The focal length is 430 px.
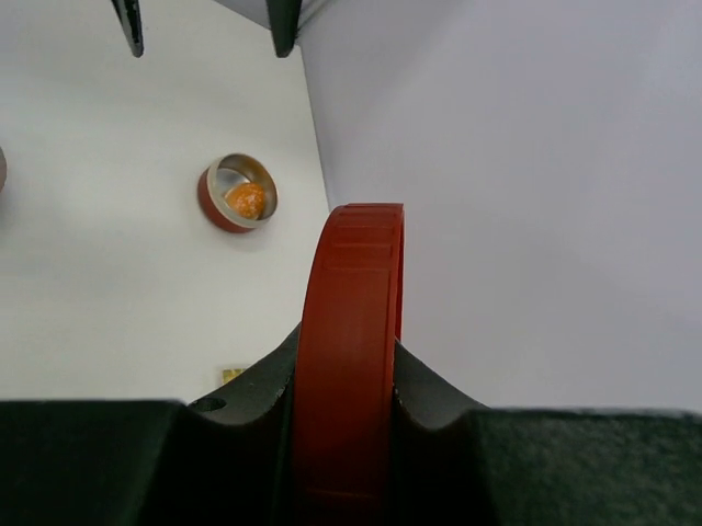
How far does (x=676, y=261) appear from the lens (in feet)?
1.590

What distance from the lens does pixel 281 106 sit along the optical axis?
2.694ft

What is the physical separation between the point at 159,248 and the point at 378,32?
55.7 centimetres

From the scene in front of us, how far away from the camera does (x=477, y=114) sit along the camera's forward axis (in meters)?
0.652

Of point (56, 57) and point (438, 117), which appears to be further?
point (438, 117)

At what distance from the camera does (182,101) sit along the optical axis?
658mm

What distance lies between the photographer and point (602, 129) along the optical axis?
1.767 ft

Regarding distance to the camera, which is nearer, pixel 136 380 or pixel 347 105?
pixel 136 380

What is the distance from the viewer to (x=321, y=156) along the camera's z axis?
87.4 cm

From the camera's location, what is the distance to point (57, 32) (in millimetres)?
546

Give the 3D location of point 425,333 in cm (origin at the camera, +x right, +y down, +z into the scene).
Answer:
(12.1, 10.9, 70.1)

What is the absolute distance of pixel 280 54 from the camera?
0.715 ft

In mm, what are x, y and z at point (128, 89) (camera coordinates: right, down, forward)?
(-312, -249, 598)

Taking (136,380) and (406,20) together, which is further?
(406,20)

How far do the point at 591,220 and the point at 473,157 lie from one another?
0.646 ft

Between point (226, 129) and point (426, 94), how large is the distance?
337 millimetres

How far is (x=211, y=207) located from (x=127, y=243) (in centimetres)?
12.3

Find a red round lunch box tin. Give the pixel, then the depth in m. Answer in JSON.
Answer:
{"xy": [238, 194], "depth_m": 0.626}
